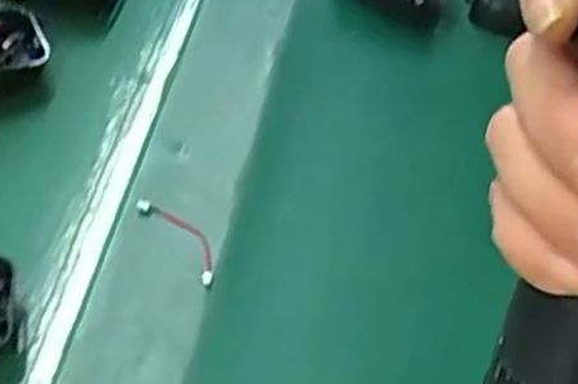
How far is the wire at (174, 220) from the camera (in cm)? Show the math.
Edge pixels: (139, 200), (212, 282)
Physical size: about 4.9 cm
Size in the image = sqrt((212 - 139)^2 + (282 - 200)^2) = 110 px
Focal length: about 880 px
Distance = focal length * physical size / size in the image = 880 * 4.9 / 110 = 39.2 cm
